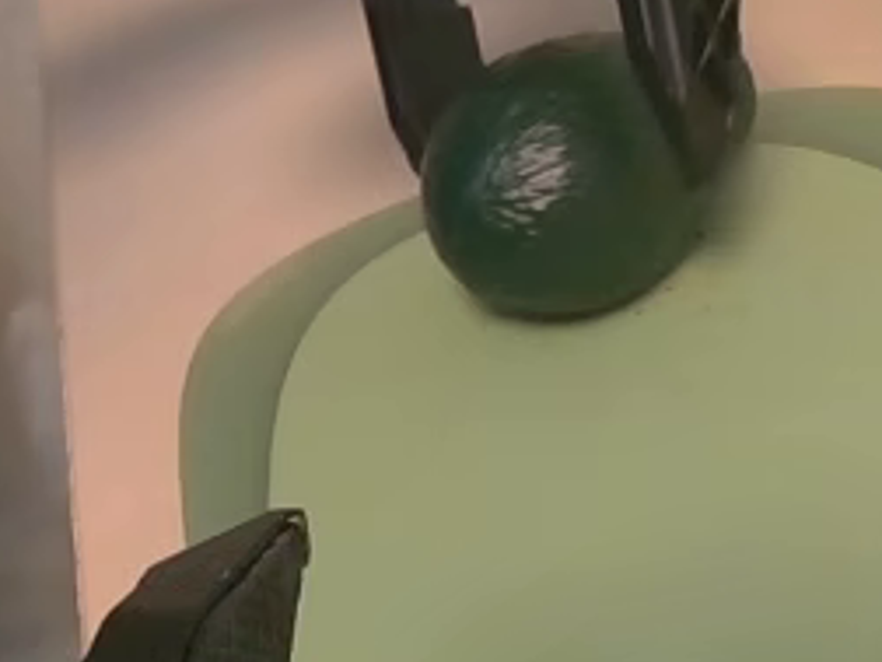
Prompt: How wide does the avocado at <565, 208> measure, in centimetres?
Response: That'd be about 6.0 centimetres.

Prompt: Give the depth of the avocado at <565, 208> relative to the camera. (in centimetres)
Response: Looks like 31.0 centimetres.

